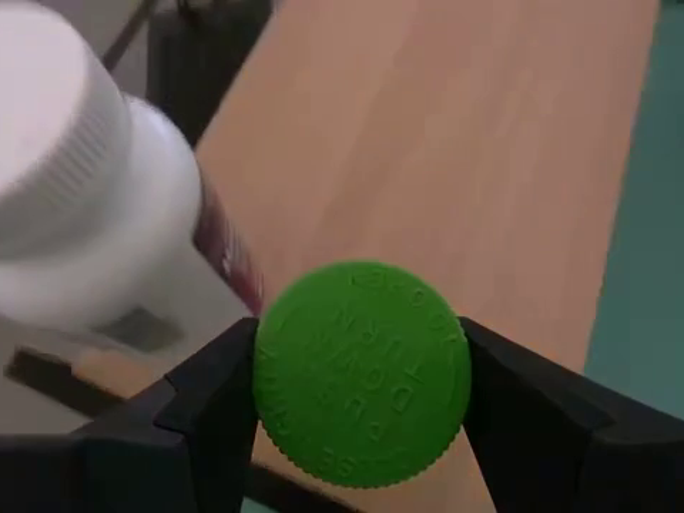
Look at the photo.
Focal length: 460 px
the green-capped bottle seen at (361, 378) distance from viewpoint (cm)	8.8
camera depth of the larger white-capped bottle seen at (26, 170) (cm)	7.6
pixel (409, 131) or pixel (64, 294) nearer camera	pixel (64, 294)
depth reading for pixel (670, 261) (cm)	33.9
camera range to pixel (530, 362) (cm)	8.2
